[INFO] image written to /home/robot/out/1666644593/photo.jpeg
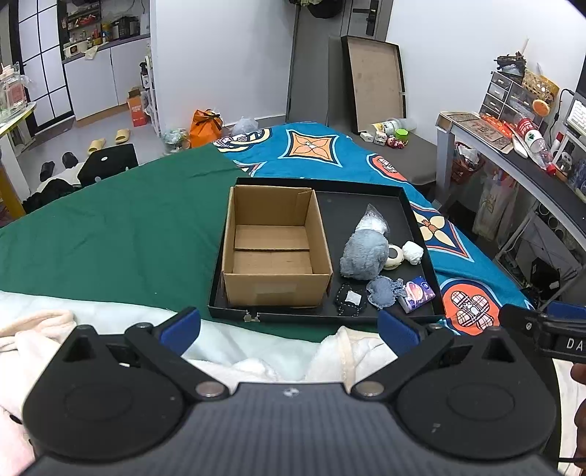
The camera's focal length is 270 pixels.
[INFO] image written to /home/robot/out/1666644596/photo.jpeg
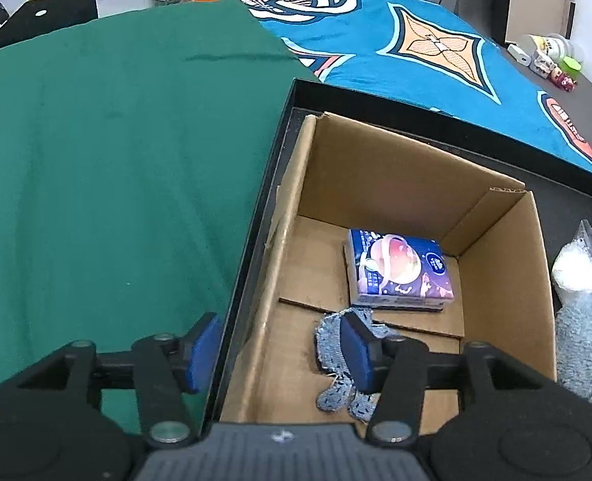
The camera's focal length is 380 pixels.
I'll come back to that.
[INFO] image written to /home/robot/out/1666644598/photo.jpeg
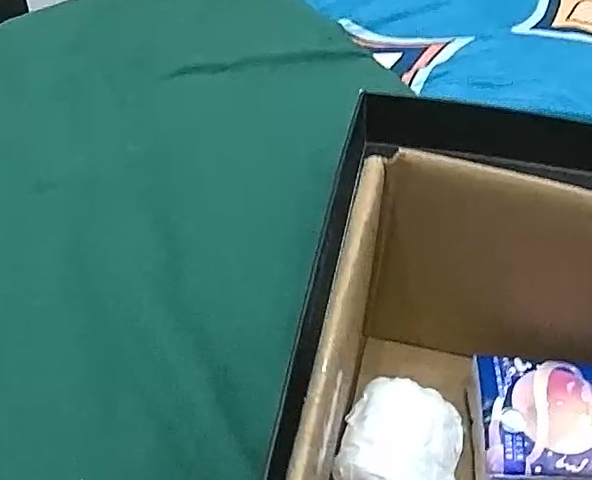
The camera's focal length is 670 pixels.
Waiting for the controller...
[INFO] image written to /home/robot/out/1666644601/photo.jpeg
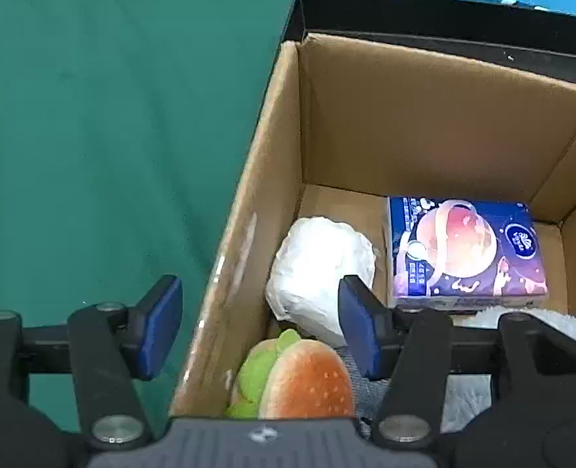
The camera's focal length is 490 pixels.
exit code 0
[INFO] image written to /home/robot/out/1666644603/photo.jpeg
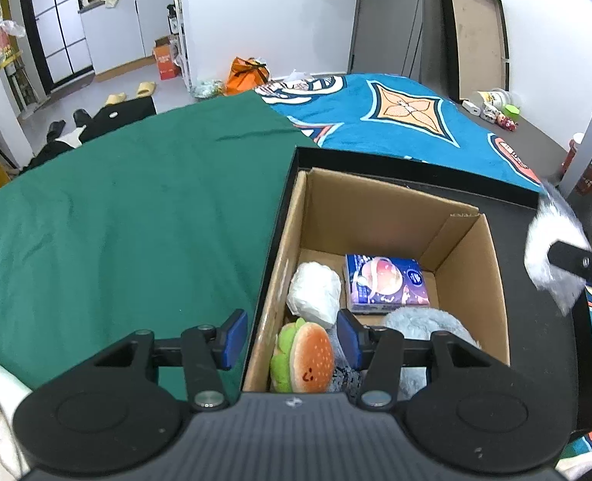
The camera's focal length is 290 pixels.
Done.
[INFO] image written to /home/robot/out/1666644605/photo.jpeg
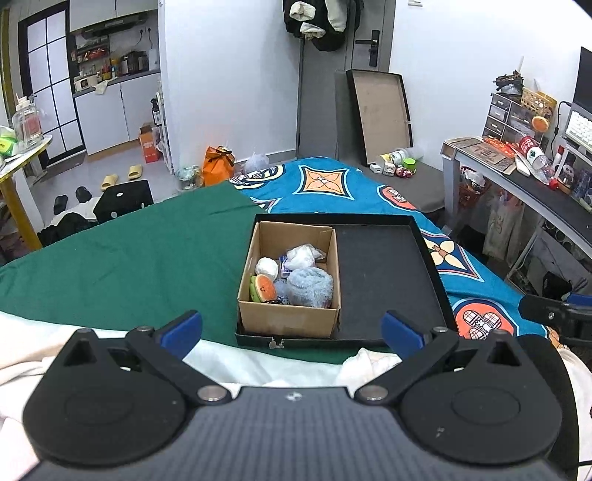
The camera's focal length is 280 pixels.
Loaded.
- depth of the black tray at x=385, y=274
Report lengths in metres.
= 0.527
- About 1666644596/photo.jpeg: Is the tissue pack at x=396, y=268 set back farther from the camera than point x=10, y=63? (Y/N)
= N
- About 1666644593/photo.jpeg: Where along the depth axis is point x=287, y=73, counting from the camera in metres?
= 1.533
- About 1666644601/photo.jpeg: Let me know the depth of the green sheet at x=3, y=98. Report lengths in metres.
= 0.299
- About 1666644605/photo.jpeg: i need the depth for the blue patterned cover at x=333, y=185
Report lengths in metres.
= 0.784
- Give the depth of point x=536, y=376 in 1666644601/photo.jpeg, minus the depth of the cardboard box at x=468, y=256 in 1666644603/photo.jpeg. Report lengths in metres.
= -0.114
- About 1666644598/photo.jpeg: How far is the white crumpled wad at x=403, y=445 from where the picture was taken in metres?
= 0.174
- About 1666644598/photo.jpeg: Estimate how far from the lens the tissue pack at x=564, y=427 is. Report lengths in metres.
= 0.192
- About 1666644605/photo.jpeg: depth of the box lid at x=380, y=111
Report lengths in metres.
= 0.975
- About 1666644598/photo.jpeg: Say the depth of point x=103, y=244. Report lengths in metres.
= 0.303
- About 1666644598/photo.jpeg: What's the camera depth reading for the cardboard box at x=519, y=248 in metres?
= 0.193
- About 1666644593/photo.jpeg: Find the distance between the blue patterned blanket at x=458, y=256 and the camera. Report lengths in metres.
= 0.498
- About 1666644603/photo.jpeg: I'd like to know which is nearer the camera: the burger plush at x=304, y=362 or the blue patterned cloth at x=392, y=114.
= burger plush
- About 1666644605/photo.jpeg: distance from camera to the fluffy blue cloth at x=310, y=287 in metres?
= 0.402
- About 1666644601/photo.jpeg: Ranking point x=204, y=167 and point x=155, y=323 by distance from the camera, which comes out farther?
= point x=204, y=167
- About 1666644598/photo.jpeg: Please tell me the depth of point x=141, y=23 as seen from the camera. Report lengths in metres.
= 0.438
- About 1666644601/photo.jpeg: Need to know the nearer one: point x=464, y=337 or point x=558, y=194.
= point x=464, y=337
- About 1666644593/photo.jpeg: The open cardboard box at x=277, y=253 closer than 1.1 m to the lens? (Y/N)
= Y
